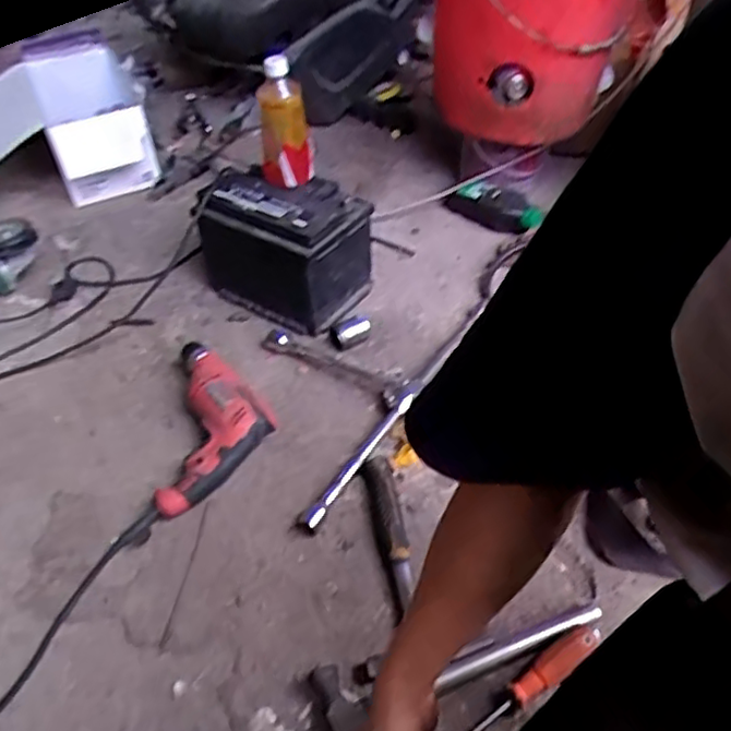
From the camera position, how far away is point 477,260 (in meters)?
1.232

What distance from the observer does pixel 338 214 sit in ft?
3.404

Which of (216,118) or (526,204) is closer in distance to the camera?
(526,204)

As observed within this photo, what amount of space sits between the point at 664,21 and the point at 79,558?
1341mm

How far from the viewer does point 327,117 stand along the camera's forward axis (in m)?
1.476

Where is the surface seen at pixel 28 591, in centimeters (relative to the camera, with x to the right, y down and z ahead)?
(-39.6, 26.6, 81.3)

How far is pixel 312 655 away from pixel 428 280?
66.2cm

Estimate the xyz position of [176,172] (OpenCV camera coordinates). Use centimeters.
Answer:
(-36.7, -37.4, 134.2)

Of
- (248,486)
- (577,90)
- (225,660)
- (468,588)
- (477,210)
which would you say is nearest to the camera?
(468,588)

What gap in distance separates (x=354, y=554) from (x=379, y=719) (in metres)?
0.315

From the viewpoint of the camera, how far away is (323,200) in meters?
1.049

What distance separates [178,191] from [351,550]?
83.7cm

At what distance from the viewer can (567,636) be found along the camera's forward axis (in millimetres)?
742

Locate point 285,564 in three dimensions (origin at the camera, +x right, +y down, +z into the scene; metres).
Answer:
(-0.096, 0.239, 0.830)

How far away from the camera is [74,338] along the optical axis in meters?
1.097

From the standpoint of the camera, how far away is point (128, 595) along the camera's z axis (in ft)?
2.620

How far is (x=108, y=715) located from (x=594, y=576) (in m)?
0.556

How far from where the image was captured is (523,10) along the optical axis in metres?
0.983

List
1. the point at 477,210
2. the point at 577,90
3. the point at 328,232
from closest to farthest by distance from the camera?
the point at 328,232, the point at 577,90, the point at 477,210

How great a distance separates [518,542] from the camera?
46.4 centimetres

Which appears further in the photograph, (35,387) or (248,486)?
(35,387)

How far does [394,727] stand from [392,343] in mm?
656

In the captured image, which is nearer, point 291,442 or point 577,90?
point 291,442
